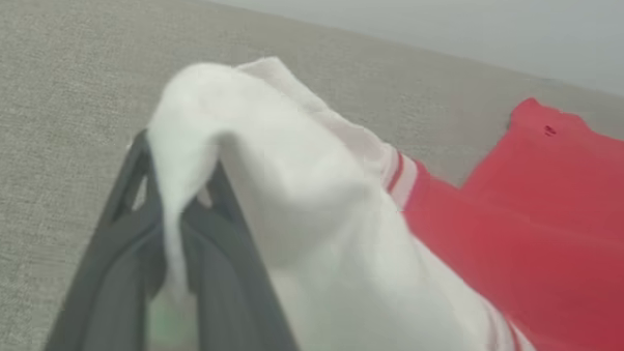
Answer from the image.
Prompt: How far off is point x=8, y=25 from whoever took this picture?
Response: 0.303m

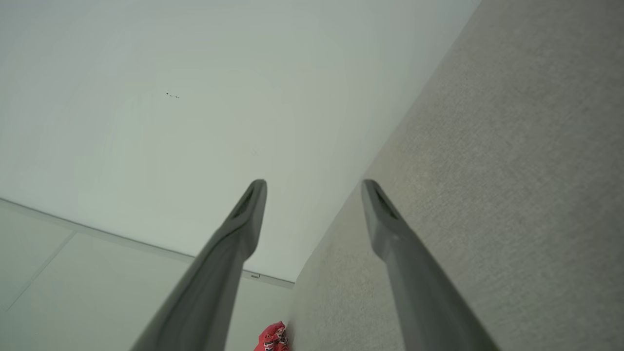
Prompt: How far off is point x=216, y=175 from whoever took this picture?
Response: 0.794m

